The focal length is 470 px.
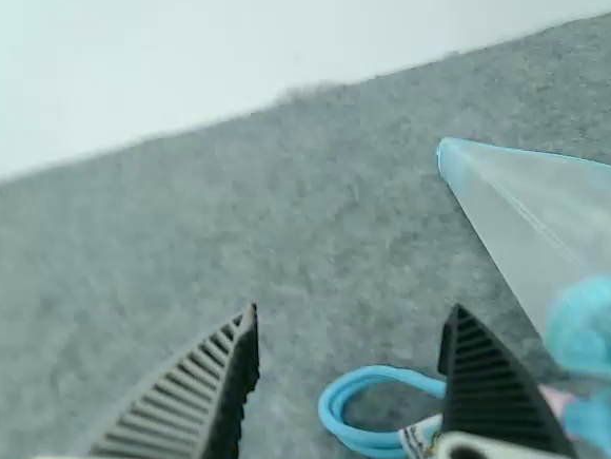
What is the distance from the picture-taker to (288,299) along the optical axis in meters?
0.287

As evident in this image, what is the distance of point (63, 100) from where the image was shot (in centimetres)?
44.0

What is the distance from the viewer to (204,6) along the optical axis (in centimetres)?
41.0

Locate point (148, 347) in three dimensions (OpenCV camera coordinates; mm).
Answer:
(-93, 70, 283)

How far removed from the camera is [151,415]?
8.6 centimetres

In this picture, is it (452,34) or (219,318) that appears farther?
(452,34)

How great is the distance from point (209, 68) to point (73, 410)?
12.17 inches

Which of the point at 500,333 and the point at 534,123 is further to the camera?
the point at 534,123

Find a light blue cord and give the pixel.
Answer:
(366, 408)

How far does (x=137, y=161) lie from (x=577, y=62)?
1.309ft

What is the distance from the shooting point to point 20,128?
17.66 inches

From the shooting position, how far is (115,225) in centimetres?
37.9

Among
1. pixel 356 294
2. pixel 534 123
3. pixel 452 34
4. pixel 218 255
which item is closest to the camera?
pixel 356 294

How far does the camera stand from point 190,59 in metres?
0.435

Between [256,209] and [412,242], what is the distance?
0.121 m

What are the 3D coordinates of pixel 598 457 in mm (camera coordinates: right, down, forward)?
(118, 91, 190)

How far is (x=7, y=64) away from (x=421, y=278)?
15.39 inches

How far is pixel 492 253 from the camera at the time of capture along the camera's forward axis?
27.6 centimetres
